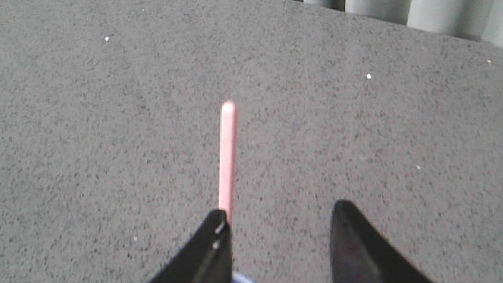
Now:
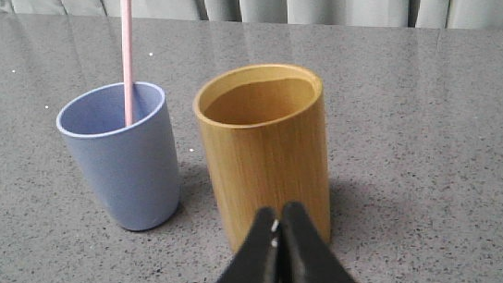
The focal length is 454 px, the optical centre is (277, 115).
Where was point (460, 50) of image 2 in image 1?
out of view
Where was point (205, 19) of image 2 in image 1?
[299, 0]
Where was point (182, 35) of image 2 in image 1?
[271, 29]
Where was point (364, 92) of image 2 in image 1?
out of view
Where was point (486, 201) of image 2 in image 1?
out of view
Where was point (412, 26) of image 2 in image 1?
out of view
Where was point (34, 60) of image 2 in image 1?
[97, 47]
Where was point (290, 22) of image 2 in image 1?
[412, 24]
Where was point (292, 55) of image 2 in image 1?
[416, 98]
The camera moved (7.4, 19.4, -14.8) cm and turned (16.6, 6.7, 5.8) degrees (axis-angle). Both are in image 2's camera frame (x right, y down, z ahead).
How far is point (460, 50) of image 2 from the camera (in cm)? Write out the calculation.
Same point in image 1: out of view, so can't triangulate
Depth ≈ 58.6 cm
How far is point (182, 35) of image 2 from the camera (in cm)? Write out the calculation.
Same point in image 1: (271, 29)
Lens distortion: small
Corrected for the turn = (271, 29) rotated by (-16.6, -6.7, -5.8) degrees = (216, 165)
Shift in y = 165 - 35 = 130 px
Pixels from centre = 165 - 115 = 50 px
Depth = (focal length × move down - pixels from centre × move ahead) / shift = (454 × 19.4 - 50 × (-14.8)) / 130 = (8807.6 - (-740)) / 130 = 9547.6 / 130 = 73.4 cm
